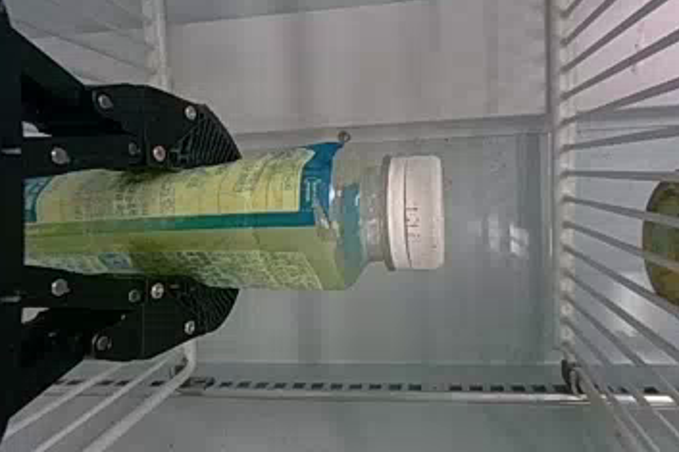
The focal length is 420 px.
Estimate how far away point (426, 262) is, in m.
0.145
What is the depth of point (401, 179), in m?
0.141
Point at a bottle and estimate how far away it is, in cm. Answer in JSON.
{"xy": [277, 220], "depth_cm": 13.8}
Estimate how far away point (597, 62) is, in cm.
27.2
